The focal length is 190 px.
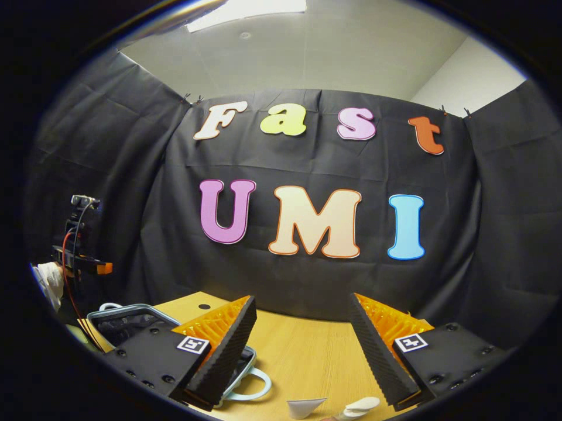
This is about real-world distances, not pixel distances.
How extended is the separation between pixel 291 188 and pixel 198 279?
67.1 centimetres

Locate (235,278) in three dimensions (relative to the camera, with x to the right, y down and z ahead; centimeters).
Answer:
(-21.3, 34.2, 77.3)

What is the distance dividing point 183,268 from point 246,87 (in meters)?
2.836

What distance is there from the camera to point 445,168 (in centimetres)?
65.5

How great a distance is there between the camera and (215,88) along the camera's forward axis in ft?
7.361

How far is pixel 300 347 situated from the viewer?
47.5 centimetres

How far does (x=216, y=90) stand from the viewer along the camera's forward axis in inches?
91.53

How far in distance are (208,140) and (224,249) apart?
0.698 meters

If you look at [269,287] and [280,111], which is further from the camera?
[280,111]

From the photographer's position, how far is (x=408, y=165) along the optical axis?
71.5 centimetres

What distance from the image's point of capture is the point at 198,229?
2.753 feet

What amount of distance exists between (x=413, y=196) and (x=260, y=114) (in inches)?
37.19

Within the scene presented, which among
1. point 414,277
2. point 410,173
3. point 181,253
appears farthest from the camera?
point 181,253

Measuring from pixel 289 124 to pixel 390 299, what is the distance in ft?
3.553

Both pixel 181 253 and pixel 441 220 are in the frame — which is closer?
pixel 441 220

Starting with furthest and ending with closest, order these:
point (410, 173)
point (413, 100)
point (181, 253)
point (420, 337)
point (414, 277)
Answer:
point (413, 100) → point (181, 253) → point (410, 173) → point (414, 277) → point (420, 337)

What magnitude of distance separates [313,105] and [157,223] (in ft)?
3.771

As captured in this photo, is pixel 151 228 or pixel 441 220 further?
pixel 151 228

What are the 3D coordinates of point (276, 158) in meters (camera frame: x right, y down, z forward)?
(-0.027, -0.276, 0.850)

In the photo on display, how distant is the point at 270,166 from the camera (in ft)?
2.756

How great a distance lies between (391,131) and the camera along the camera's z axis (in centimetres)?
76.7

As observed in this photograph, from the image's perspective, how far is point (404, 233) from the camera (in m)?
0.663

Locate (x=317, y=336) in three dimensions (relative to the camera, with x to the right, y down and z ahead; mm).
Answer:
(121, 543, 549)
